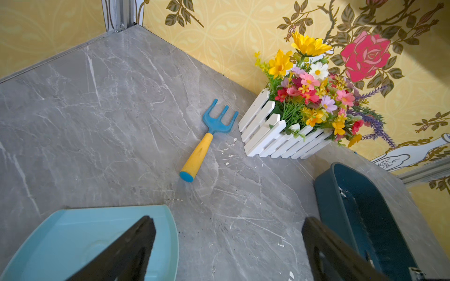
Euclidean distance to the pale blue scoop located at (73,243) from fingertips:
192 mm
